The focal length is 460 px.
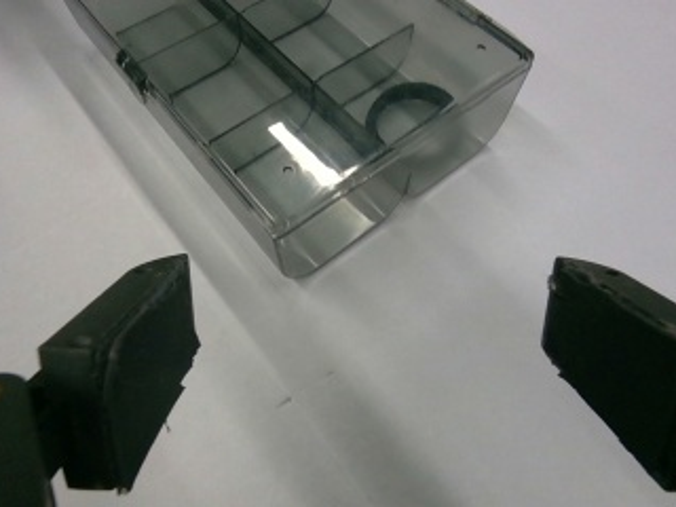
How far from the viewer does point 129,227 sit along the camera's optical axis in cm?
19.5

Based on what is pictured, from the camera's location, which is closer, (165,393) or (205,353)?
(165,393)

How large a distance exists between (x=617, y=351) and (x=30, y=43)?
302mm

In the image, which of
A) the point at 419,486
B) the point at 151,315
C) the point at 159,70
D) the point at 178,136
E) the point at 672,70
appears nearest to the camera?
the point at 151,315

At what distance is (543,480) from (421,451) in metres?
0.041

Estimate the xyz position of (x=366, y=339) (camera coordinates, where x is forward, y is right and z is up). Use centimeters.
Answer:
(17.4, 1.1, -3.2)

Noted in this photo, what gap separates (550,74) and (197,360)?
217 mm

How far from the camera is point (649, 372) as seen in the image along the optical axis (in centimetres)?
7.2

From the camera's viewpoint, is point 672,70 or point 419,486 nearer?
point 419,486

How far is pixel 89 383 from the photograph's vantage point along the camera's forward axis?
0.061 meters

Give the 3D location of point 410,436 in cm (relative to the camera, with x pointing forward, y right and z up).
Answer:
(15.9, 2.5, -6.3)

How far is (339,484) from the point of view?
0.500 ft

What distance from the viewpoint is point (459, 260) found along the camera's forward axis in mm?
188

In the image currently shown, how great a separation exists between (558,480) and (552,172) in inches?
5.02

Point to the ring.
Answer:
(408, 106)

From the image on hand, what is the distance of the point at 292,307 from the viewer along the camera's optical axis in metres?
0.180

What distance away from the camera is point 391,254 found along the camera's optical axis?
0.190 m

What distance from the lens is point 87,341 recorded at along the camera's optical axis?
0.205ft
